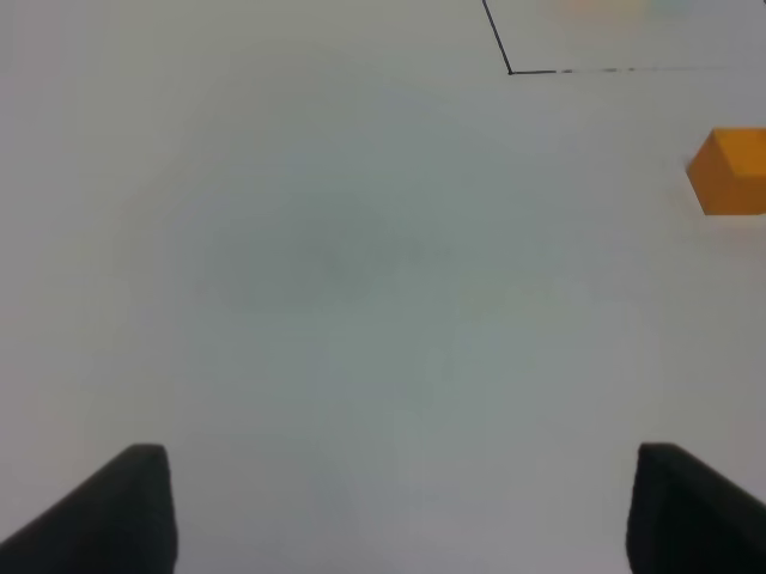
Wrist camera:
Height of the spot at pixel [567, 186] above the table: 0.0cm.
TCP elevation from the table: 19.5cm.
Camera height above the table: 31.2cm.
